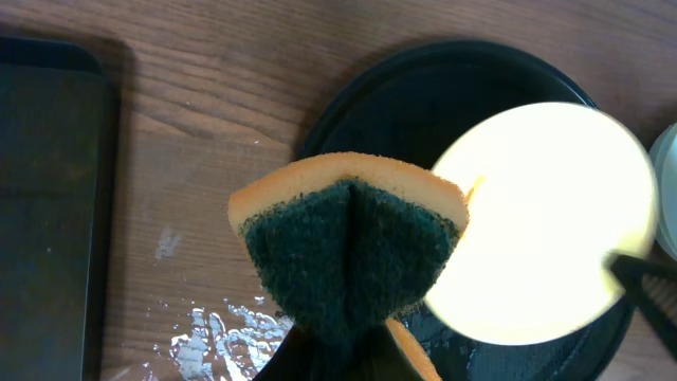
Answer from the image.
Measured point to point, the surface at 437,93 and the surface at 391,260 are 11 inches apart.
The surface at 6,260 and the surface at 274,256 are 12 inches apart.
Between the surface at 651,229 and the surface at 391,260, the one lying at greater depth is the surface at 651,229.
